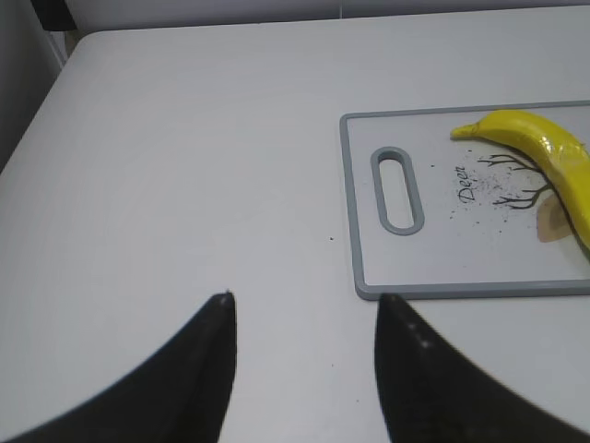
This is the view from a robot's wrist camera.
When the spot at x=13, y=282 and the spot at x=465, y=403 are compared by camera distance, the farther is the spot at x=13, y=282.
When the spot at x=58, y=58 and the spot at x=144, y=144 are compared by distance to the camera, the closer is the spot at x=144, y=144.
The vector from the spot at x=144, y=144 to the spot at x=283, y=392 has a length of 31.2 cm.
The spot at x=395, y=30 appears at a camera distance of 61.3 cm.
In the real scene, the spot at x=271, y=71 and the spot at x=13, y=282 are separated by 36.5 cm, point to point.
